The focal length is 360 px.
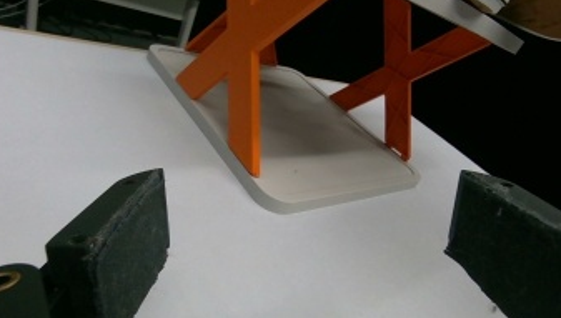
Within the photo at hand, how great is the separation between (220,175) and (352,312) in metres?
0.14

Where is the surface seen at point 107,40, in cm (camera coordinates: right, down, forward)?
(-98.6, -67.3, 205.1)

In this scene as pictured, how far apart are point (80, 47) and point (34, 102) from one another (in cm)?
12.4

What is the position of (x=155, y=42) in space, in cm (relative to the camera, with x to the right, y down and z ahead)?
(-80.2, -74.8, 232.1)

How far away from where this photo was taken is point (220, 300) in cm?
19.0

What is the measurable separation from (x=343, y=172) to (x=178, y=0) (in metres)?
1.98

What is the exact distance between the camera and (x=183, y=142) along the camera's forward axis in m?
0.29

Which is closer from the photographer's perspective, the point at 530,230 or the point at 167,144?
the point at 530,230

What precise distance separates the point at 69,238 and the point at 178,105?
28.8 cm

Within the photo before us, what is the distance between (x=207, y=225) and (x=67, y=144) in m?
0.11

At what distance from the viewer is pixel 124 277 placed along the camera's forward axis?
7.5 centimetres

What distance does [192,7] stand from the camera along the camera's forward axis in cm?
202.5

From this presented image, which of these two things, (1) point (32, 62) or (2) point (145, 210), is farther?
(1) point (32, 62)

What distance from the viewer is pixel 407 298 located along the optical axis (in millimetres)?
252

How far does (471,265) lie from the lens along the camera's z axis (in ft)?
0.30

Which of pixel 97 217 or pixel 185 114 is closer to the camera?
pixel 97 217

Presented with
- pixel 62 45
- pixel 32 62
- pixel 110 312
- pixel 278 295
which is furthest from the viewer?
pixel 62 45

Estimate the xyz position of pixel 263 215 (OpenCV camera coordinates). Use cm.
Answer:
(-1.2, 4.1, 26.2)

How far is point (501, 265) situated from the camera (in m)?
0.08

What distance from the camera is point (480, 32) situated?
0.27 meters

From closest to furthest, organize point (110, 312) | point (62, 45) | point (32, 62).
point (110, 312) < point (32, 62) < point (62, 45)

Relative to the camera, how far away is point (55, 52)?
0.33 meters

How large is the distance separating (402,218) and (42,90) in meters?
0.32
